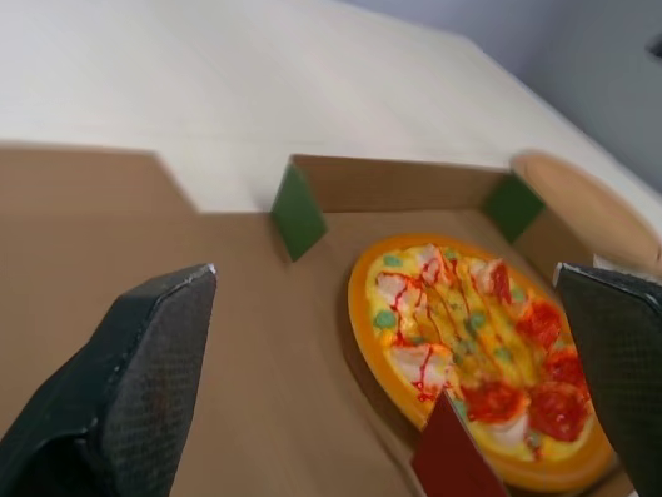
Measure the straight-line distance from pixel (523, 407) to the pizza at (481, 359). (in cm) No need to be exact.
It comes to 3 cm.
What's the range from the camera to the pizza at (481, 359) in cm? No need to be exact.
That's 27 cm.
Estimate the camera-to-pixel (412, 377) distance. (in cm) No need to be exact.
Maybe 24 cm.
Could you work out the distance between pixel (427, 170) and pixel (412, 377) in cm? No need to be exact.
Approximately 18 cm.
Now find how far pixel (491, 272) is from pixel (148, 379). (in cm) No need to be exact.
My estimate is 29 cm.
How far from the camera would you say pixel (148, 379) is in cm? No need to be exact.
Pixel (148, 379) sits about 7 cm away.
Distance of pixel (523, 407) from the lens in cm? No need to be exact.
The camera is 25 cm from pixel (523, 407).
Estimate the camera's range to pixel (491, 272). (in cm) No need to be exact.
The camera is 33 cm from pixel (491, 272).
